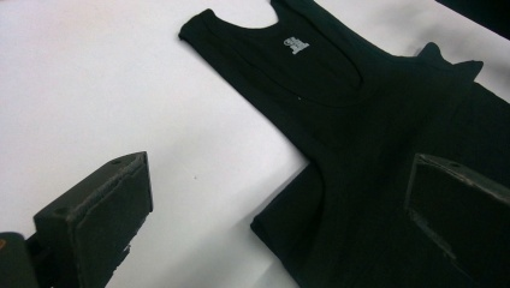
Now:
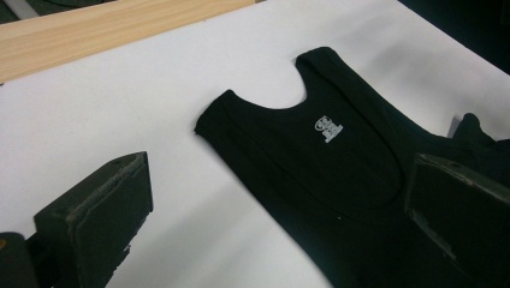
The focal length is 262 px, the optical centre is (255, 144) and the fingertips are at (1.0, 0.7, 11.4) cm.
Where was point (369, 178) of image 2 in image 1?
[330, 78]
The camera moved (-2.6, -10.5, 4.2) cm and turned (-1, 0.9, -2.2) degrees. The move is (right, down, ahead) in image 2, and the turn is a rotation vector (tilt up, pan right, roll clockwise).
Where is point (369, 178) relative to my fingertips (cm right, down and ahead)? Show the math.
In image 1: (330, 78)
Lens distortion: small
Corrected for the turn = (330, 78) rotated by (1, -0.9, 2.2) degrees = (328, 76)
Shift in y = 76 − 178 = -102 px
Pixels from centre = 76 − 144 = -68 px
Depth = (focal length × move down − pixels from centre × move ahead) / shift = (262 × (-10.5) − (-68) × 4.2) / (-102) = (-2751 − (-285.6)) / (-102) = -2465.4 / (-102) = 24.2 cm
Right of the camera = (x − centre x) × depth / focal length = (369 − 255) × 24.2 / 262 = 10.5 cm
Down from the camera = (y − centre y) × depth / focal length = (178 − 144) × 24.2 / 262 = 3.1 cm
Offset = (right, down, depth) − fingertips = (10.5, 3.1, 24.2) − (1.0, 0.7, 11.4) = (9.5, 2.4, 12.8) cm
Would closing now pinch that exact spot? no
